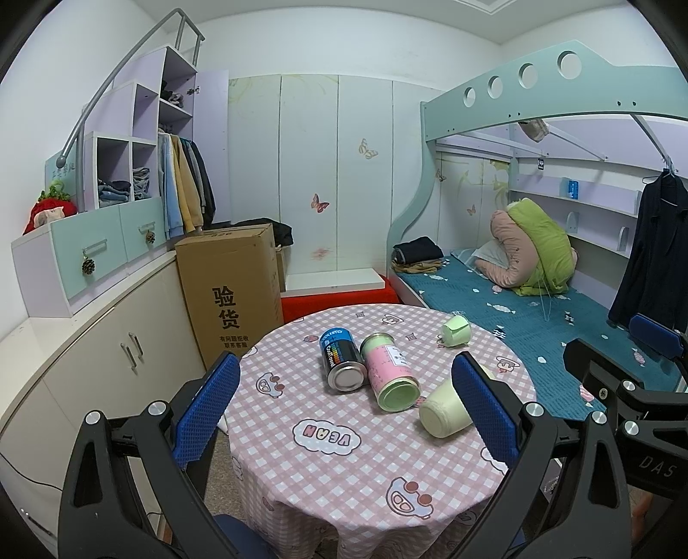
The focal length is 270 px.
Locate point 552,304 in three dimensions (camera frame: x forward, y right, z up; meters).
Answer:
(1.224, 1.250, -0.144)

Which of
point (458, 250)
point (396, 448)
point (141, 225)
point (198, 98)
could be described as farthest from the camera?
point (458, 250)

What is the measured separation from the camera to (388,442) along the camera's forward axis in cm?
31.4

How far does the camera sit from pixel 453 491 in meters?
0.223

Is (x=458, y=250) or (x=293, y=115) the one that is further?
(x=458, y=250)

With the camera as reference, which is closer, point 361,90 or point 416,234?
point 361,90

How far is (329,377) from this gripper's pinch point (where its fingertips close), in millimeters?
293

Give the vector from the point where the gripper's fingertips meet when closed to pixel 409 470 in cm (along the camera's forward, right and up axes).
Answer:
(13.5, 8.3, -20.6)

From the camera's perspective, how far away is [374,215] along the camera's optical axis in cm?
188.2

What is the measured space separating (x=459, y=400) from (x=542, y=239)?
60.05 inches

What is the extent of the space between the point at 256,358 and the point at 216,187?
4.801 ft

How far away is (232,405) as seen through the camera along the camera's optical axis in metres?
0.378

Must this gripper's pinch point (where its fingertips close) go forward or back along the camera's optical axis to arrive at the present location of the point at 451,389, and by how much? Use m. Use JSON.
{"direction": "forward", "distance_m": 0.186}

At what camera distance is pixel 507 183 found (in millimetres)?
1924

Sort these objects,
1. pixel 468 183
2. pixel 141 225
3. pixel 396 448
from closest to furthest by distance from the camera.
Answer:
pixel 396 448
pixel 141 225
pixel 468 183

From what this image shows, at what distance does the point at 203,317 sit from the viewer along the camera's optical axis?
118.0 centimetres

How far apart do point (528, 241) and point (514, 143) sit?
72.3 centimetres

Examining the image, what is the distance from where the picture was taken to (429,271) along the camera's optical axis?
69.39 inches

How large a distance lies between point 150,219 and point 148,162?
330 millimetres

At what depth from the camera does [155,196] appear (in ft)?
3.430

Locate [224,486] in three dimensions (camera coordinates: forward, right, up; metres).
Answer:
(0.749, -0.481, -0.832)

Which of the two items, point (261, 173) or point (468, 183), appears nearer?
point (261, 173)

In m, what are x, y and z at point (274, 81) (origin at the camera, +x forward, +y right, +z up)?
(1.421, -0.478, 1.383)

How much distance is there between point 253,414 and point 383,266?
175.4 centimetres

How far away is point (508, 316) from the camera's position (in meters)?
1.155

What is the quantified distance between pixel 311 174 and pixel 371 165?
428 millimetres

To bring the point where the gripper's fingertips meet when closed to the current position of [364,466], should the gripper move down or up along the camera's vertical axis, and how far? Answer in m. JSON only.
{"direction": "down", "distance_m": 0.203}
